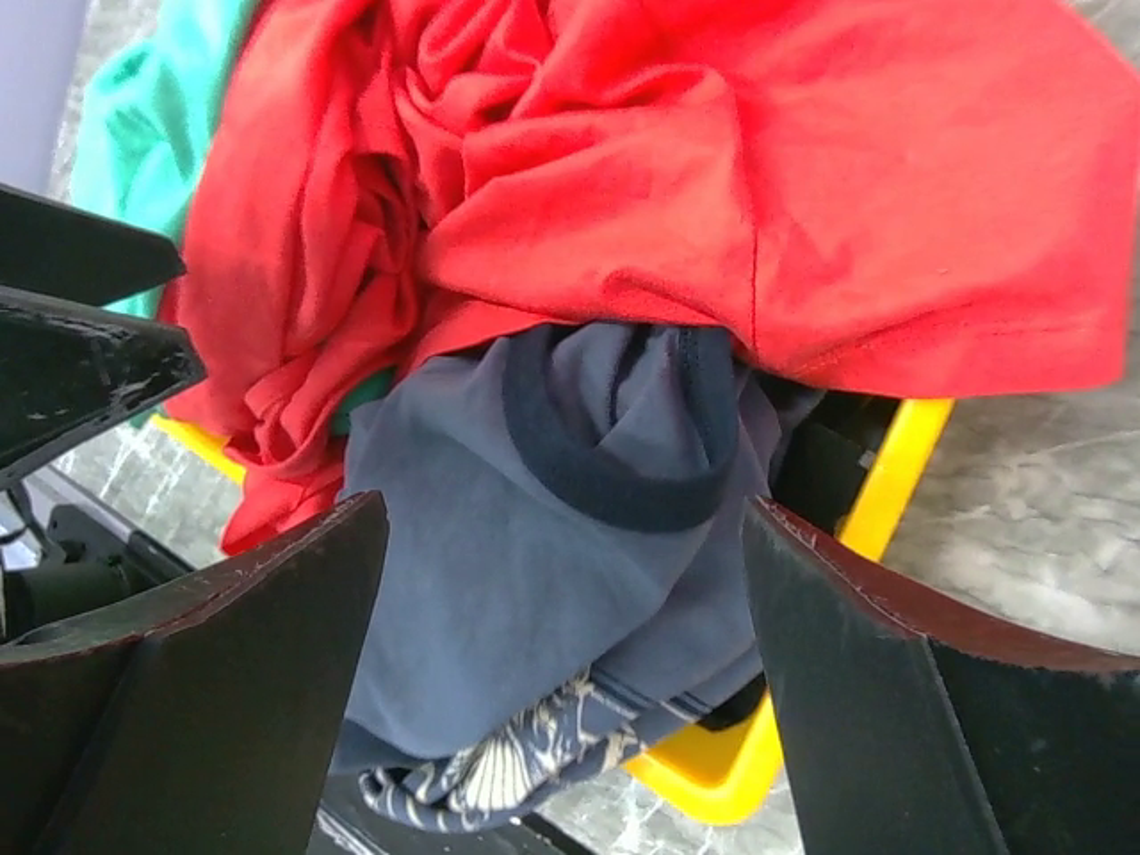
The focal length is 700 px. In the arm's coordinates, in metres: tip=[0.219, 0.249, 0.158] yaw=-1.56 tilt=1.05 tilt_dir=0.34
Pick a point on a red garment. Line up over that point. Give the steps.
Red garment: pixel (884, 187)
Where the gripper would land: (618, 507)
Offset right in the image ≈ 0.060 m
Offset up in the image ≈ 0.084 m
Image right, in the arm's axes = (cos(yaw), sin(yaw)) = (cos(-1.56), sin(-1.56)) = (0.011, -1.000)
Image up, in the arm's axes = (-sin(yaw), cos(yaw)) = (1.000, 0.011)
Move = offset right × image right + offset up × image up = 0.060 × (0.011, -1.000) + 0.084 × (1.000, 0.011) = (0.085, -0.059) m
Goal = tip + move = (0.219, 0.249) + (0.085, -0.059) = (0.304, 0.190) m
Length of the move = √(0.085² + (-0.059)²) = 0.103 m
Already lined up (within 0.02 m)? 0.103 ≥ 0.02, so no
